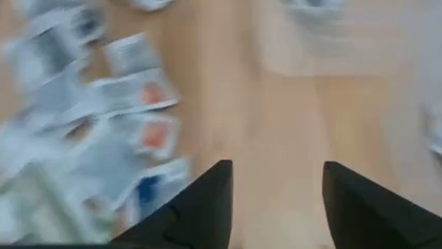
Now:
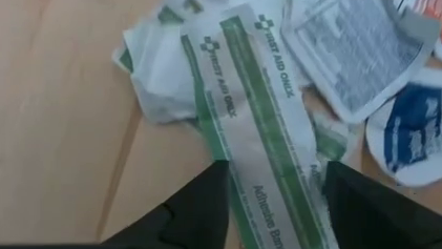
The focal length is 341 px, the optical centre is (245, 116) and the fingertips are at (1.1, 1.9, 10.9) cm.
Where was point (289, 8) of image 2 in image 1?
[66, 165]
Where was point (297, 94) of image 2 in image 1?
[77, 206]
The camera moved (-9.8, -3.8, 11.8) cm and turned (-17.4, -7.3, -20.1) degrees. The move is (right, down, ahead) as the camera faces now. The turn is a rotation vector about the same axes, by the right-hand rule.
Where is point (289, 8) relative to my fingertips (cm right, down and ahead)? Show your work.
Same point in image 1: (66, 165)
Lens distortion: small
With the camera's turn undone = (66, 165) rotated by (17.4, 7.3, 20.1) degrees = (126, 7)
Parallax in x = 126 - 289 = -163 px
Pixels from centre = 126 - 245 = -119 px
Depth = (focal length × move right - pixels from centre × move ahead) / parallax = (341 × (-9.8) - (-119) × 11.8) / (-163) = (-3341.8 - (-1404.2)) / (-163) = -1937.6 / (-163) = 11.9 cm
Right of the camera = (x - centre x) × depth / focal length = (289 - 245) × 11.9 / 341 = 1.5 cm
Down from the camera = (y - centre y) × depth / focal length = (8 - 116) × 11.9 / 341 = -3.8 cm
From the fingertips = (right, down, depth) - fingertips = (1.5, -3.8, 11.9) - (1.1, 1.9, 10.9) = (0.4, -5.7, 1.0) cm
Would closing now pinch that exact spot? no
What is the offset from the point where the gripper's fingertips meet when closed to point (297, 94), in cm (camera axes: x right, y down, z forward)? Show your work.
Same point in image 1: (77, 206)
Lens distortion: small
With the camera's turn undone = (77, 206) rotated by (17.4, 7.3, 20.1) degrees = (127, 49)
Parallax in x = 127 - 297 = -170 px
Pixels from centre = 127 - 245 = -118 px
Depth = (focal length × move right - pixels from centre × move ahead) / parallax = (341 × (-9.8) - (-118) × 11.8) / (-170) = (-3341.8 - (-1392.4)) / (-170) = -1949.4 / (-170) = 11.5 cm
Right of the camera = (x - centre x) × depth / focal length = (297 - 245) × 11.5 / 341 = 1.8 cm
Down from the camera = (y - centre y) × depth / focal length = (94 - 116) × 11.5 / 341 = -0.7 cm
From the fingertips = (right, down, depth) - fingertips = (1.8, -0.7, 11.5) - (1.1, 1.9, 10.9) = (0.7, -2.6, 0.6) cm
Would closing now pinch that exact spot? no
